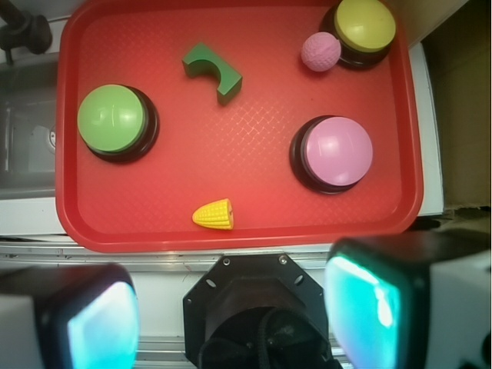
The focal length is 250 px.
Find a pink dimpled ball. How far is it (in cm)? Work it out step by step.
Position in the image: (320, 51)
Opposite edges: (307, 67), (334, 36)
Apparent size = √((334 - 307)² + (67 - 36)²) = 41 px
True size ≈ 4.4 cm
Depth = focal length · true size / apparent size = 250 · 4.4 / 41 = 26.8 cm
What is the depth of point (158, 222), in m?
0.296
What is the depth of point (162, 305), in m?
0.298
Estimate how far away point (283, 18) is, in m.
0.307
